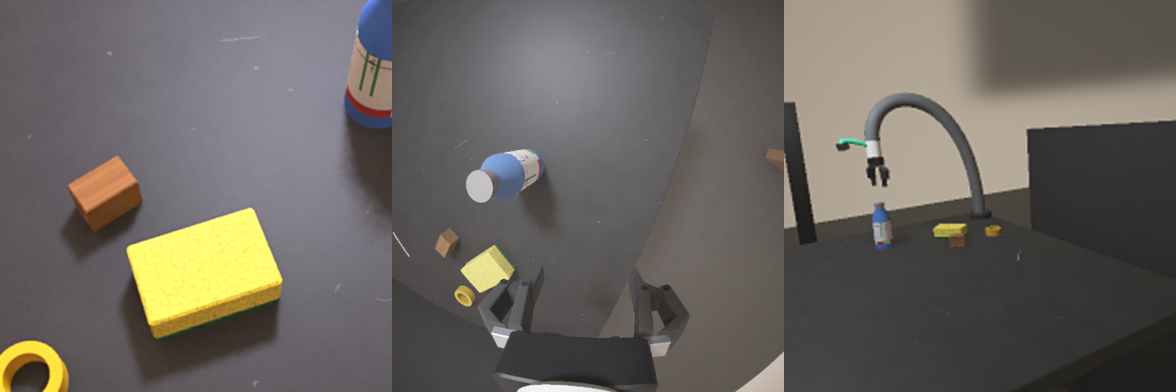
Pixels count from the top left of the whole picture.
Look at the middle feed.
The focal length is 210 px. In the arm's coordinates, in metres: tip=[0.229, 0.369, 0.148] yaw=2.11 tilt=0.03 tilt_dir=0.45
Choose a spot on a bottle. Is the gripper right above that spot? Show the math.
Bottle: at (504, 175)
Spot straight below the gripper: (592, 205)
Offset right in the image ≈ -0.083 m
Offset up in the image ≈ 0.066 m
Image right, in the arm's axes = (cos(yaw), sin(yaw)) = (cos(2.11), sin(2.11)) = (-0.513, 0.858)
Image up, in the arm's axes = (-sin(yaw), cos(yaw)) = (-0.858, -0.513)
Move = offset right * image right + offset up * image up = -0.083 * (-0.513, 0.858) + 0.066 * (-0.858, -0.513) = (-0.014, -0.105) m
New position = tip + move = (0.229, 0.369) + (-0.014, -0.105) = (0.215, 0.264) m
Distance to move = sqrt((-0.014)^2 + (-0.105)^2) = 0.106 m
Lined up (within 0.02 m)? 0.106 >= 0.02, so no
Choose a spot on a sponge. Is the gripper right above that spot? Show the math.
Sponge: at (488, 269)
Spot straight below the gripper: (592, 205)
Offset right in the image ≈ -0.180 m
Offset up in the image ≈ -0.108 m
Image right, in the arm's axes = (cos(yaw), sin(yaw)) = (cos(2.11), sin(2.11)) = (-0.513, 0.858)
Image up, in the arm's axes = (-sin(yaw), cos(yaw)) = (-0.858, -0.513)
Move = offset right * image right + offset up * image up = -0.180 * (-0.513, 0.858) + (-0.108) * (-0.858, -0.513) = (0.185, -0.099) m
New position = tip + move = (0.229, 0.369) + (0.185, -0.099) = (0.414, 0.270) m
Distance to move = sqrt(0.185^2 + (-0.099)^2) = 0.210 m
Lined up (within 0.02 m)? 0.210 >= 0.02, so no
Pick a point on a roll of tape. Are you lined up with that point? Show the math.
Roll of tape: at (461, 298)
Spot straight below the gripper: (592, 205)
Offset right in the image ≈ -0.305 m
Offset up in the image ≈ -0.231 m
Image right, in the arm's axes = (cos(yaw), sin(yaw)) = (cos(2.11), sin(2.11)) = (-0.513, 0.858)
Image up, in the arm's axes = (-sin(yaw), cos(yaw)) = (-0.858, -0.513)
Move = offset right * image right + offset up * image up = -0.305 * (-0.513, 0.858) + (-0.231) * (-0.858, -0.513) = (0.355, -0.143) m
New position = tip + move = (0.229, 0.369) + (0.355, -0.143) = (0.584, 0.226) m
Distance to move = sqrt(0.355^2 + (-0.143)^2) = 0.383 m
Lined up (within 0.02 m)? 0.383 >= 0.02, so no
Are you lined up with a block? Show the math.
Block: at (447, 243)
Spot straight below the gripper: (592, 205)
Offset right in the image ≈ -0.266 m
Offset up in the image ≈ -0.067 m
Image right, in the arm's axes = (cos(yaw), sin(yaw)) = (cos(2.11), sin(2.11)) = (-0.513, 0.858)
Image up, in the arm's axes = (-sin(yaw), cos(yaw)) = (-0.858, -0.513)
Move = offset right * image right + offset up * image up = -0.266 * (-0.513, 0.858) + (-0.067) * (-0.858, -0.513) = (0.194, -0.194) m
New position = tip + move = (0.229, 0.369) + (0.194, -0.194) = (0.423, 0.175) m
Distance to move = sqrt(0.194^2 + (-0.194)^2) = 0.274 m
Lined up (within 0.02 m)? 0.274 >= 0.02, so no
